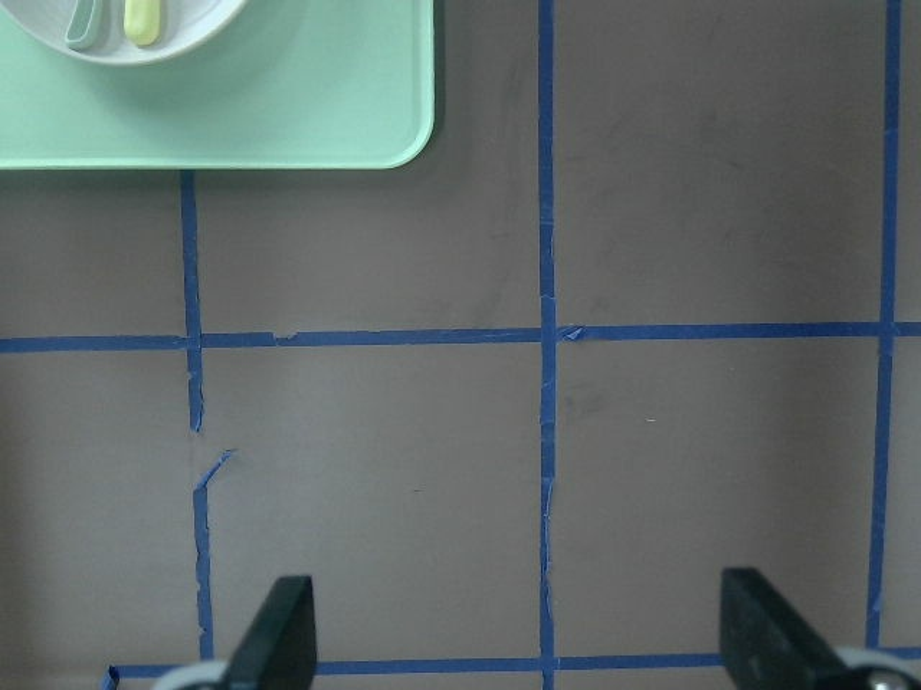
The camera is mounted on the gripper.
- Quick one: gripper-relative move to the rectangular mint-green tray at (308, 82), all three components?
- Left 11.7 cm; up 20.2 cm; forward 30.2 cm.
